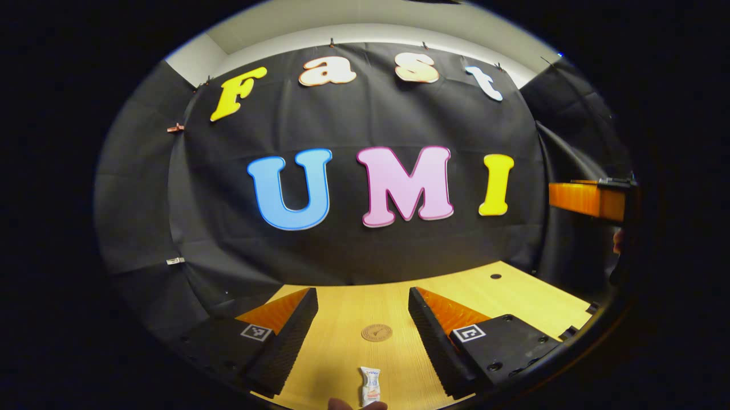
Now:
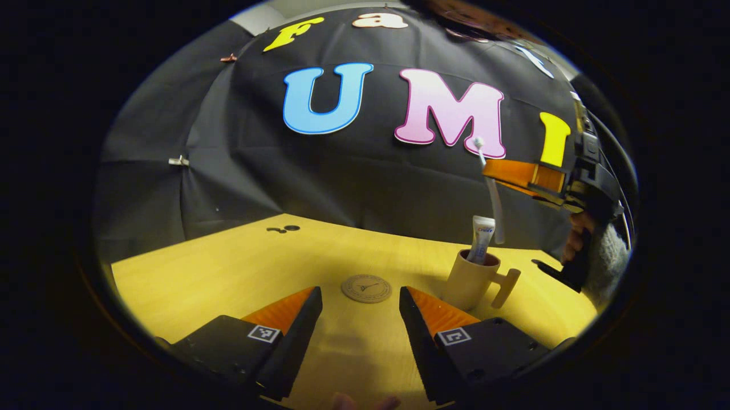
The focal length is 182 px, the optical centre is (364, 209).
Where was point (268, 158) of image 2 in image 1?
[257, 246]
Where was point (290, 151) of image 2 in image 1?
[276, 239]
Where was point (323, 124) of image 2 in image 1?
[301, 220]
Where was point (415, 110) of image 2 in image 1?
[376, 196]
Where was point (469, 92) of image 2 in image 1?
[419, 162]
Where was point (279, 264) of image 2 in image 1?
[316, 336]
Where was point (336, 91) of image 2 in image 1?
[304, 186]
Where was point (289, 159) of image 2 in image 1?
[277, 246]
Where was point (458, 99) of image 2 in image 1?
[410, 174]
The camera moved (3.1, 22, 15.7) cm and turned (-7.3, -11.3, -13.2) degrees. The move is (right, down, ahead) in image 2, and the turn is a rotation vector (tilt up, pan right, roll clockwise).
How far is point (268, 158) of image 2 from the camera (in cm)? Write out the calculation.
Match in image 1: (257, 246)
Lens distortion: too large to triangulate
Depth ≈ 60.3 cm
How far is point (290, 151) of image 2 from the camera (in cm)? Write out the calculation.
Match in image 1: (276, 239)
Lens distortion: too large to triangulate
Depth ≈ 59.0 cm
